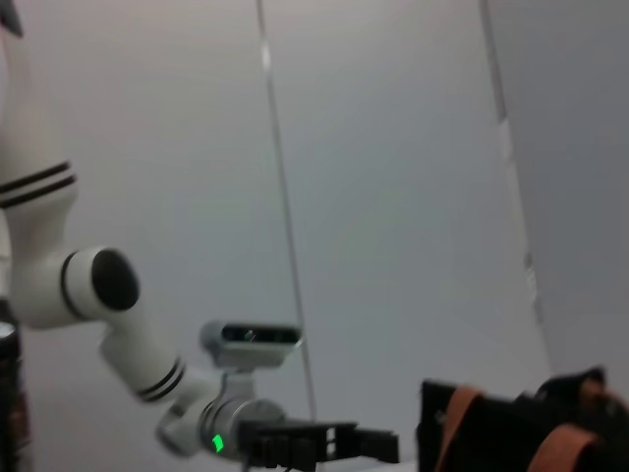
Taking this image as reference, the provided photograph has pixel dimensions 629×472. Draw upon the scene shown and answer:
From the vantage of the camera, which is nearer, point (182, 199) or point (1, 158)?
point (1, 158)

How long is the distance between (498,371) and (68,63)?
0.847 metres

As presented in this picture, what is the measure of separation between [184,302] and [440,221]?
45.0 cm

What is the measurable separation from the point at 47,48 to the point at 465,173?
69.2 centimetres

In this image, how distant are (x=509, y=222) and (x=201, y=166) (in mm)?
547

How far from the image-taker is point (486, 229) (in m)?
1.052

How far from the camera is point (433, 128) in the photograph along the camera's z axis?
3.409 ft

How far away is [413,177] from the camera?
1019 millimetres

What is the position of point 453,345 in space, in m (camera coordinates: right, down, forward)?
(0.225, 0.184, 1.015)

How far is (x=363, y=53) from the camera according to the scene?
3.316 ft

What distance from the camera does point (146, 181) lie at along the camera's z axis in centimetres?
89.1

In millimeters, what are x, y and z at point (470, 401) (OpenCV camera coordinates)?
(85, 94, 343)

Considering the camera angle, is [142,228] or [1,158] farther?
[142,228]

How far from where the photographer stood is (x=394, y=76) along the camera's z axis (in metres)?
1.025

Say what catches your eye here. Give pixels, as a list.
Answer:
- bag [511,433]

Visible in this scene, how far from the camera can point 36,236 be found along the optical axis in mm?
511

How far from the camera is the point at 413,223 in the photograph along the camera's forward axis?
3.320 ft

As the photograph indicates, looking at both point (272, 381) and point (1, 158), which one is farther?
point (272, 381)
